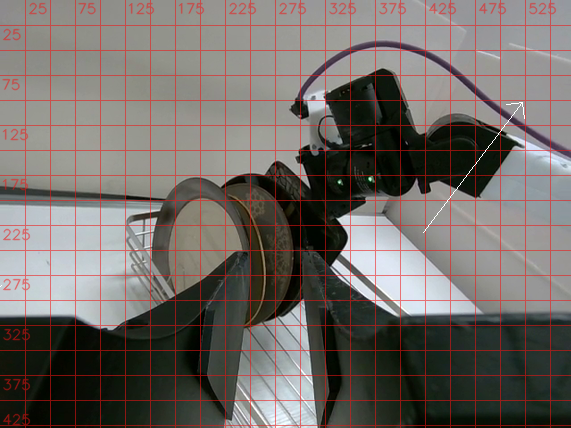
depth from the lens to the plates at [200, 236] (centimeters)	46.9
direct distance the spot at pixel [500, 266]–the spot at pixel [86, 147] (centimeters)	94.6
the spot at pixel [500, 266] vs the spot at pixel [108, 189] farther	spot at pixel [500, 266]
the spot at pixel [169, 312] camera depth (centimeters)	8.2
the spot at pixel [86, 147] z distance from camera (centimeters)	64.3
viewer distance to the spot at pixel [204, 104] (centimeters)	69.1
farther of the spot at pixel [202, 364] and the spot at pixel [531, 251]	spot at pixel [531, 251]
